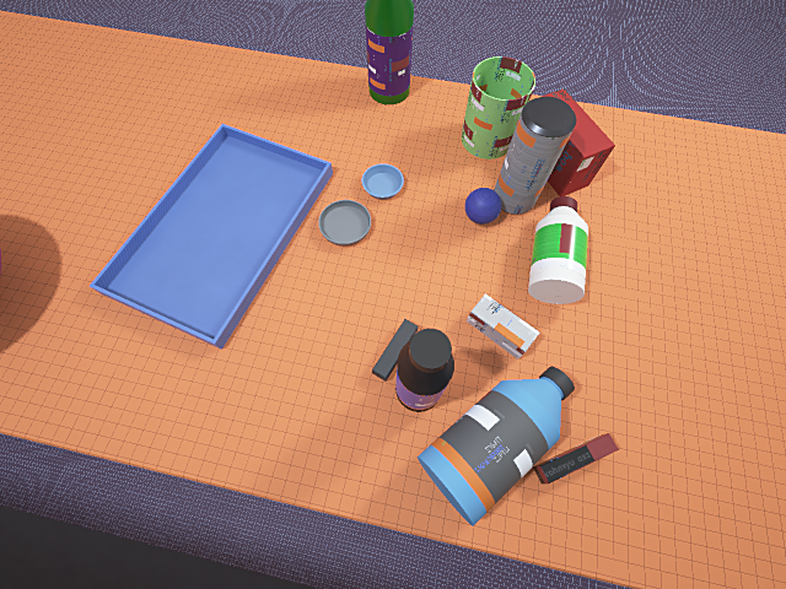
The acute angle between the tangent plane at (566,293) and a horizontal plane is 90 degrees.
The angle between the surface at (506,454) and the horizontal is 17 degrees.
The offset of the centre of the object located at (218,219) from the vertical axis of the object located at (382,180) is 20.0 centimeters.
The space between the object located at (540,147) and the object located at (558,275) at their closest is 1.6 centimeters.
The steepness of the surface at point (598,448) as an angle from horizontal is 1 degree.
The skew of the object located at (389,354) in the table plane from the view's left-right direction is 59 degrees.
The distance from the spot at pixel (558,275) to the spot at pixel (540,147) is 12.7 centimeters.
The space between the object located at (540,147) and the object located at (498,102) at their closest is 3.8 centimeters.
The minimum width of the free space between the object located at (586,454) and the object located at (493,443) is 0.9 centimeters.
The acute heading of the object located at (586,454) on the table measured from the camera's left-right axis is 22 degrees.
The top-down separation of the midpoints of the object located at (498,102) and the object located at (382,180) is 16.0 centimeters.
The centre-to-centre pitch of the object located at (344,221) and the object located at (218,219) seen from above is 14.5 centimeters.
